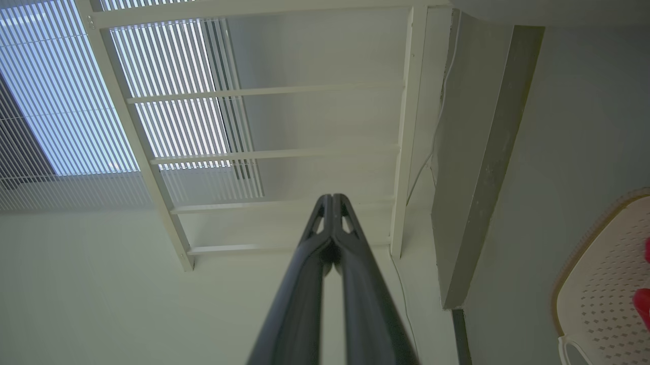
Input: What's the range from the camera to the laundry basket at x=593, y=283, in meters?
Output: The laundry basket at x=593, y=283 sits about 0.343 m away.
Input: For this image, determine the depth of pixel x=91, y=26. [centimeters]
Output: Approximately 61.2 cm.
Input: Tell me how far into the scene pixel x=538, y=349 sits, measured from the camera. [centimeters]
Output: Roughly 56.1 cm from the viewpoint.
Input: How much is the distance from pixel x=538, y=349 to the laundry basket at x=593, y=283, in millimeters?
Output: I'd say 350 mm.
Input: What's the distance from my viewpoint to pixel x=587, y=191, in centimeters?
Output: Pixel x=587, y=191 sits about 43.4 cm away.
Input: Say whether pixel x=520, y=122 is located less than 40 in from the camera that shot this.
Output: yes
